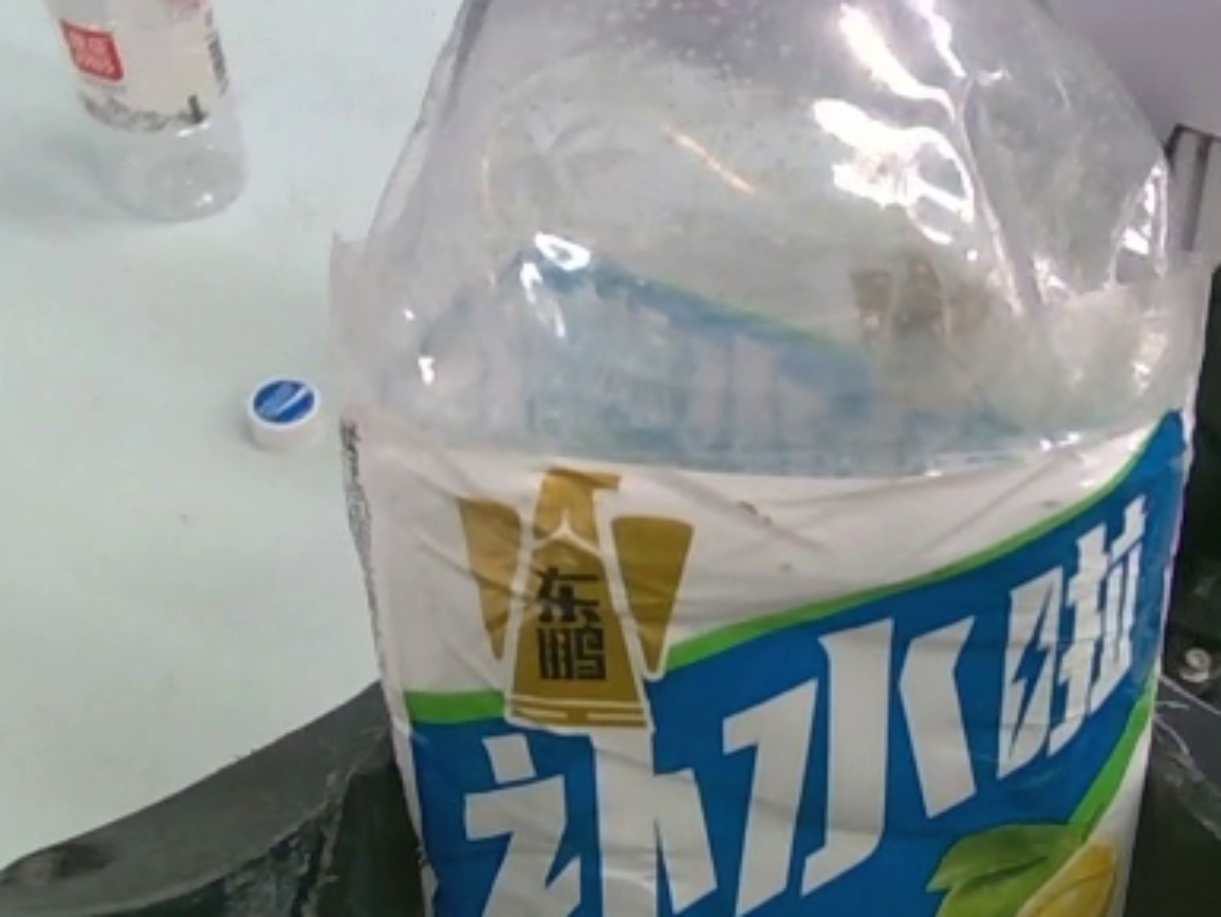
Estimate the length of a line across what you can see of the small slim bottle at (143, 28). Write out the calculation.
True size: about 6.1 cm
Edges: (68, 53), (210, 7)
Size in pixels = sqrt((210 - 68)^2 + (53 - 7)^2) = 149 px
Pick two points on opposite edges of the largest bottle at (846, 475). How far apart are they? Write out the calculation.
True size: about 5.9 cm
Edges: (350, 475), (1181, 475)
Size in pixels = 1181 - 350 = 831 px
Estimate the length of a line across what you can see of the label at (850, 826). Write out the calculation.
True size: about 5.4 cm
Edges: (423, 826), (1133, 826)
Size in pixels = 1133 - 423 = 710 px
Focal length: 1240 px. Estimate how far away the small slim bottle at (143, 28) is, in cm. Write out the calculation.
Distance from the camera = focal length * true size / size in pixels = 1240 * 6.1 / 149 = 50.8 cm
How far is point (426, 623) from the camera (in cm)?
8.6
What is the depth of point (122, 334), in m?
0.546
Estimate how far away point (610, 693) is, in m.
0.084
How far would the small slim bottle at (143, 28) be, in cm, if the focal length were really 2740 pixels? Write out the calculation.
Distance from the camera = focal length * true size / size in pixels = 2740 * 6.1 / 149 = 112.2 cm
